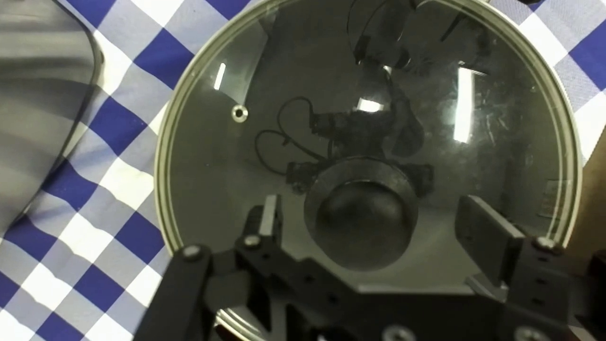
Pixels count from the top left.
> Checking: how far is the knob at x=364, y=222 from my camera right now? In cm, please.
Its depth is about 16.9 cm.
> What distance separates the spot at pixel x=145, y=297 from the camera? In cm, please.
36.3 cm from the camera.
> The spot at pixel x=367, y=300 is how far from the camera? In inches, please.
Somewhere near 3.4 in.
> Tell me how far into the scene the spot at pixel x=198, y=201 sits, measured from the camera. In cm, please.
Depth: 22.0 cm.
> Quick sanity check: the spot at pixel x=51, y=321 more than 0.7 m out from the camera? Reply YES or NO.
NO
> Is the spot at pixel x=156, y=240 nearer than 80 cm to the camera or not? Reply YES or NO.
YES
